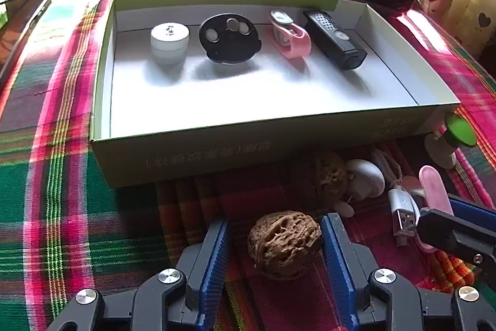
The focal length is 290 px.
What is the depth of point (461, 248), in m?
0.107
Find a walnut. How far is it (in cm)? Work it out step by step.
Location: (282, 240)
Edge pixels: (252, 228), (313, 259)
Apparent span = sqrt((313 - 252)^2 + (259 - 228)^2) = 68 px
Physical span ≈ 2.8 cm
Distance from the camera = focal length * physical span / apparent span = 290 * 2.8 / 68 = 11.9 cm
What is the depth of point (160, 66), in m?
0.180
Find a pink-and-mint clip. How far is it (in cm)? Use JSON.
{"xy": [293, 38], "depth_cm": 20.5}
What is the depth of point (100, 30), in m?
0.196
